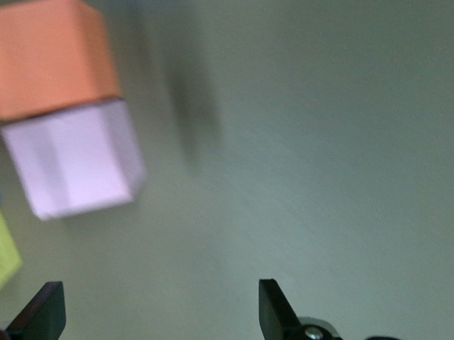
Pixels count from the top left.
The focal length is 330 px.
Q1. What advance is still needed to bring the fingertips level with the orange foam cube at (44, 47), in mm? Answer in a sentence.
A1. For the fingertips to be even with the orange foam cube at (44, 47), the arm must advance 41 mm.

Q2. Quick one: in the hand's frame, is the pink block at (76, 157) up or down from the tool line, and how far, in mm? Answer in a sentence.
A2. The gripper's vertical error to the pink block at (76, 157), expressed in its own frame, is 58 mm up.

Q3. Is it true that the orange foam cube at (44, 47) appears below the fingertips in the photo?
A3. No.

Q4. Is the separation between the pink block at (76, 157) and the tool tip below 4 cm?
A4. No.

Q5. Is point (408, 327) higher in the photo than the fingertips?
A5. No.

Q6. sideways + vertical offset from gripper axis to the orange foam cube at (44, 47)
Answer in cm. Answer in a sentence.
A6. To center the orange foam cube at (44, 47) on the tool axis, the gripper moves 7.0 cm left and 12.3 cm up.

